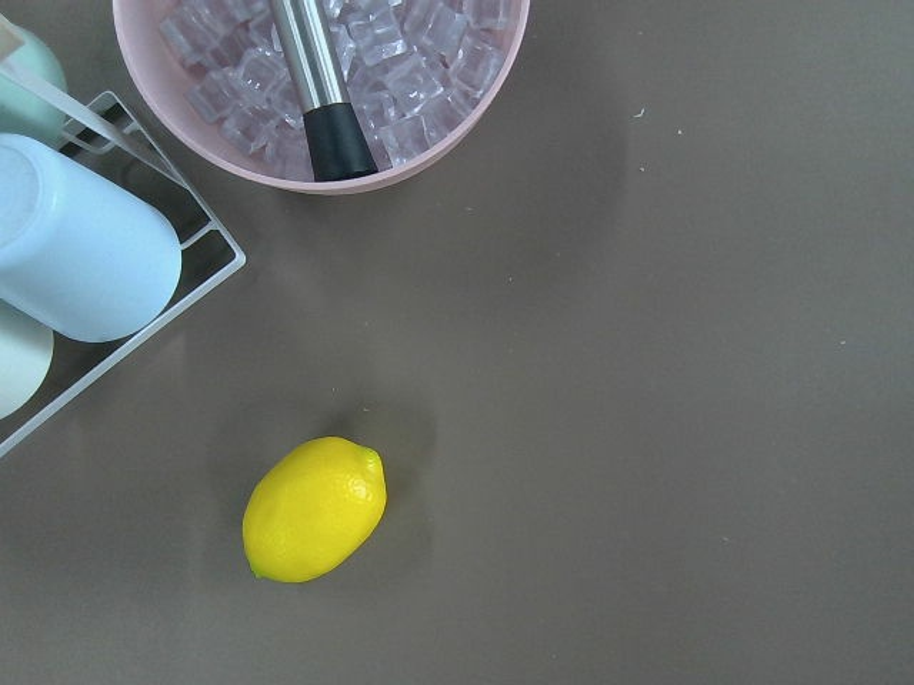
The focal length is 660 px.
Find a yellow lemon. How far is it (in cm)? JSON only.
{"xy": [314, 508], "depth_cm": 34.2}
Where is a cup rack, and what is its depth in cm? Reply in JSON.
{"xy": [237, 259], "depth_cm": 39.2}
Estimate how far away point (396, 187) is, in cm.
40.4
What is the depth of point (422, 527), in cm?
39.7
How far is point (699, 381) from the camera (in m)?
0.398
